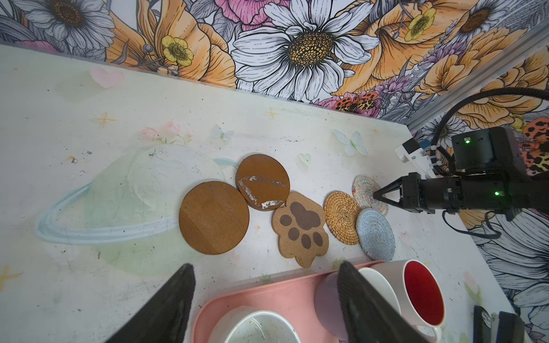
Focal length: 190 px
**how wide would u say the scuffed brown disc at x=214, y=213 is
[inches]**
Roughly 4.2 in

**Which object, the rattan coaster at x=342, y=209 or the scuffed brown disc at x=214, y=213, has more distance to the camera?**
The rattan coaster

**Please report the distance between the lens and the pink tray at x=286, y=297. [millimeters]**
Roughly 298 mm

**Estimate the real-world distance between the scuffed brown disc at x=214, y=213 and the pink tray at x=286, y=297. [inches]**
Roughly 6.5 in

